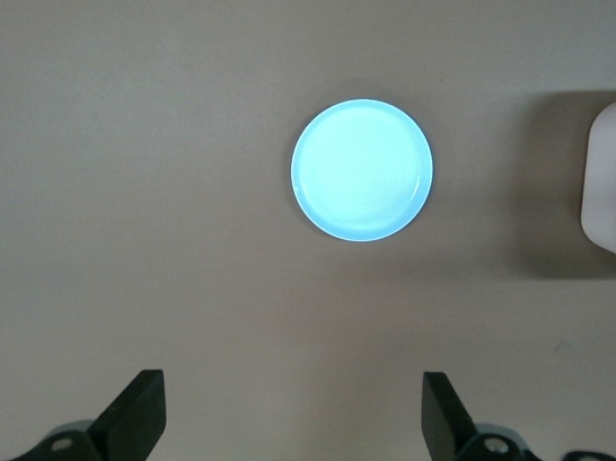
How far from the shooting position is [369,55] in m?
0.561

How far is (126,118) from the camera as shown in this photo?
1.916 ft

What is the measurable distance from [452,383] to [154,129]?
1.830 ft

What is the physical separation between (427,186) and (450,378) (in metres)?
0.290

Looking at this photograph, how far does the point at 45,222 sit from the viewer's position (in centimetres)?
61.3

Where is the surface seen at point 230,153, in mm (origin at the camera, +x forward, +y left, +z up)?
(589, 103, 103)

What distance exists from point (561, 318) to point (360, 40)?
0.481m

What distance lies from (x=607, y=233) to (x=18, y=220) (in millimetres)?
772

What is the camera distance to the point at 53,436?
0.108m

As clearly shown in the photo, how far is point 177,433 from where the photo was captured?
26.28 inches

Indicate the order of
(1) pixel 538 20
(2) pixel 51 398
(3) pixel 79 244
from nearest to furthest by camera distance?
(1) pixel 538 20
(3) pixel 79 244
(2) pixel 51 398

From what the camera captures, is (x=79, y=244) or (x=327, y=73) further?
(x=79, y=244)

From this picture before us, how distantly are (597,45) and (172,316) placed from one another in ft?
2.231

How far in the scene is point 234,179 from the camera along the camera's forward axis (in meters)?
0.595

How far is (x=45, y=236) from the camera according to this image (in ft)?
2.021

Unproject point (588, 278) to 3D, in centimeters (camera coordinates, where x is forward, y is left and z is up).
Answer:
(60.7, -39.9, -6.9)

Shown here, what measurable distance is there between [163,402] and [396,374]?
0.539 m

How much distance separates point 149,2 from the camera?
0.556 m

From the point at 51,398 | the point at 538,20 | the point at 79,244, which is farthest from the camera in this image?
the point at 51,398

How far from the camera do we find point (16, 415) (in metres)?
0.668

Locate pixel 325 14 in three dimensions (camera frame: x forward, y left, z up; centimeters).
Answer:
(55.3, -2.2, 27.5)

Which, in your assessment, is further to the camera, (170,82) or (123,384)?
(123,384)

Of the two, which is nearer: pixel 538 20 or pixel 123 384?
pixel 538 20
